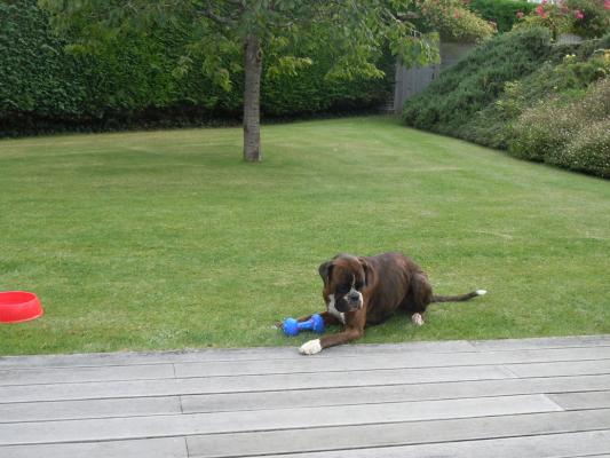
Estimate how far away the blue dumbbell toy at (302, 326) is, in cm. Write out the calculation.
Opposite edges: (281, 327), (324, 322)
Real span ~ 28.5 cm
Span in pixels = sqrt((324 - 281)**2 + (327 - 322)**2) = 43 px
Focal length ~ 710 px
Depth = focal length * real span / span in pixels = 710 * 28.5 / 43 = 470.6 cm
